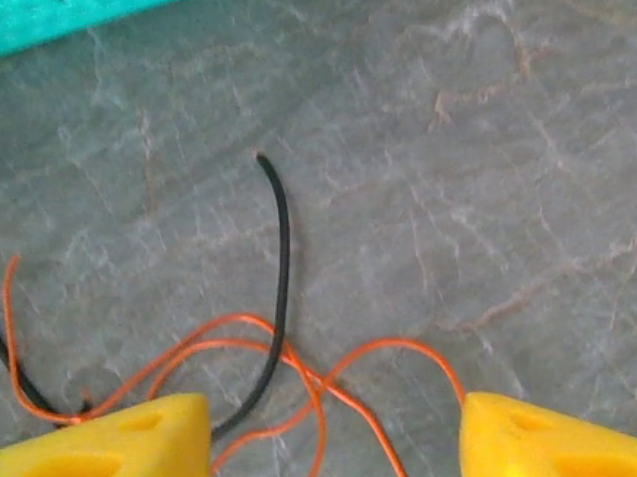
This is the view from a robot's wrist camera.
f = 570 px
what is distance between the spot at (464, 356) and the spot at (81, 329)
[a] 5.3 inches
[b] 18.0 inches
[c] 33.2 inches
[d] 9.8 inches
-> [a]
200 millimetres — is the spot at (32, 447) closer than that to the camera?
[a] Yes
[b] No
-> [a]
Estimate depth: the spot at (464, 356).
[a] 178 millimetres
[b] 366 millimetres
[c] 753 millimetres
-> [a]
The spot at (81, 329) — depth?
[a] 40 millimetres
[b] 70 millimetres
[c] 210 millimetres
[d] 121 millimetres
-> [c]
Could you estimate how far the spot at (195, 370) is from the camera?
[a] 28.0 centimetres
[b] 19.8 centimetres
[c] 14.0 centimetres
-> [b]
